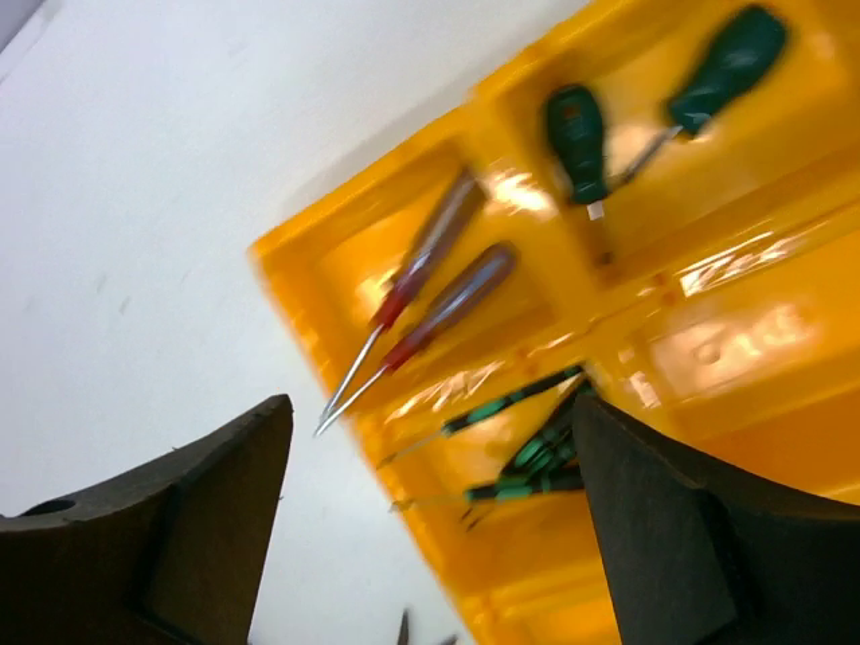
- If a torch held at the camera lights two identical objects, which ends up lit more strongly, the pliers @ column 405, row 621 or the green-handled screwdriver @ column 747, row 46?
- the green-handled screwdriver
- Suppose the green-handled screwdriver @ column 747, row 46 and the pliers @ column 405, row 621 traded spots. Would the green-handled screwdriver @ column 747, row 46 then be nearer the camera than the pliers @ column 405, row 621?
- no
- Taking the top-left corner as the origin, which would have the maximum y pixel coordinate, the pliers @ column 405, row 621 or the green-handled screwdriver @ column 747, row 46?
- the pliers
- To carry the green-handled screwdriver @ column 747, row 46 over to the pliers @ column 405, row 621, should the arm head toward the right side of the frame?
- no
